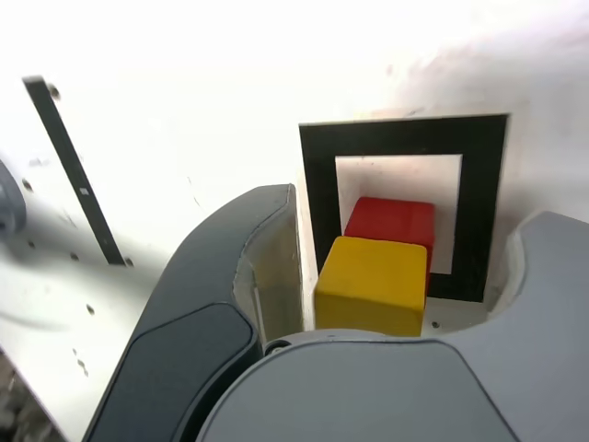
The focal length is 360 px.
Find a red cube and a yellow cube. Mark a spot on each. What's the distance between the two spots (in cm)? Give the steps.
Red cube: pixel (385, 220), depth ≈ 17.3 cm
Yellow cube: pixel (364, 299), depth ≈ 12.5 cm
Gap in the image plane ≈ 3.4 cm
Depth gap = 17.3 − 12.5 = 4.8 cm
Straight-line distance = √(gap in the image plane² + depth gap²) = √(3.4² + 4.8²) = 5.9 cm
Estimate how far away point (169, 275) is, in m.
0.085
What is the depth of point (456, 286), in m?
0.205
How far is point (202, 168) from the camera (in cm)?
22.4
